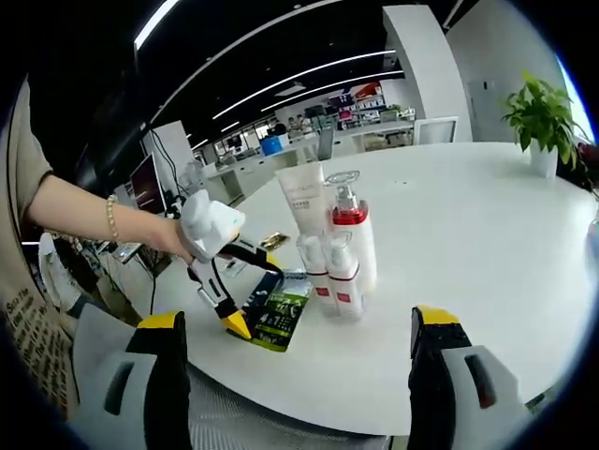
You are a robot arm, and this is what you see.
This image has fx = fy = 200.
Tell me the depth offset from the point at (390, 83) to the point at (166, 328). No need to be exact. -157 inches
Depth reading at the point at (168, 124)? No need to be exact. 137 inches
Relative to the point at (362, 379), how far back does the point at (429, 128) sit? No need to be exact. 28 inches
